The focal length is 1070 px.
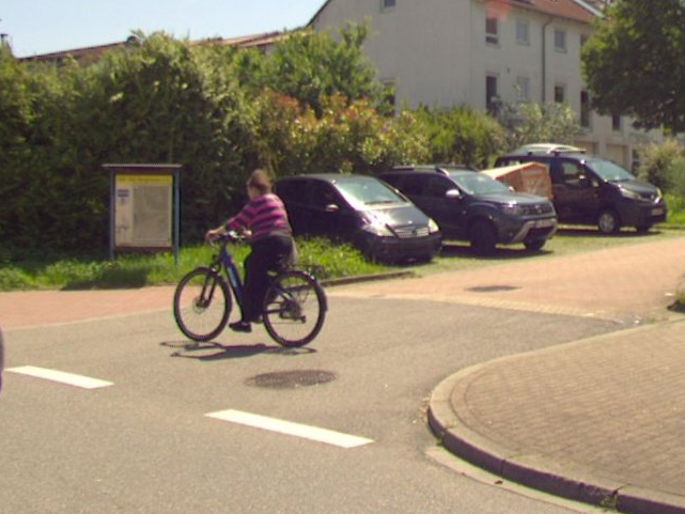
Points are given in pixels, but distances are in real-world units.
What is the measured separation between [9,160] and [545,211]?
958 cm

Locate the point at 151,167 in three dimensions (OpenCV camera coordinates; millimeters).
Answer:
(-3349, -1567, 19380)

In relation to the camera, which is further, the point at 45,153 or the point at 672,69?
the point at 672,69

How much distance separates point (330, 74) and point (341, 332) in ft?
63.8

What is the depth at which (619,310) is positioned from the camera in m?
12.0

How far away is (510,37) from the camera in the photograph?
49584mm

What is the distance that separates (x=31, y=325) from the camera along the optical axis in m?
6.59

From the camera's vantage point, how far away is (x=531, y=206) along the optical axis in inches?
782

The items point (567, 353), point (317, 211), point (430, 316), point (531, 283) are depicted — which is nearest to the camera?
point (567, 353)

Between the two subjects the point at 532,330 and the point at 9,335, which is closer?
the point at 9,335

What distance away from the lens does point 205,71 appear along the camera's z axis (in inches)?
779

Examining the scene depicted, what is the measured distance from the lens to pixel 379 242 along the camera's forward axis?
18.3 metres

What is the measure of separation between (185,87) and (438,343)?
33.8 ft

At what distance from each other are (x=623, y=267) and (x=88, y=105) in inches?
368

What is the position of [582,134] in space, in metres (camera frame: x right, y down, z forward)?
(12.48, -6.17, 54.02)

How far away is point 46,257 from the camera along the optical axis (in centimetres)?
1874

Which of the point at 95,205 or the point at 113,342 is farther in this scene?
the point at 95,205

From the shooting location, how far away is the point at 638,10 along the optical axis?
42393mm

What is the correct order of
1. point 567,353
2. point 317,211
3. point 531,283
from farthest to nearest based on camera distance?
point 531,283, point 317,211, point 567,353

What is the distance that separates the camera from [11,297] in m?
6.69

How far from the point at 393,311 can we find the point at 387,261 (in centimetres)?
563

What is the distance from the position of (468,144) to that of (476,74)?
23.4 meters

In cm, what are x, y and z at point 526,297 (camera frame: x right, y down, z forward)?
(232, 49, 1328)
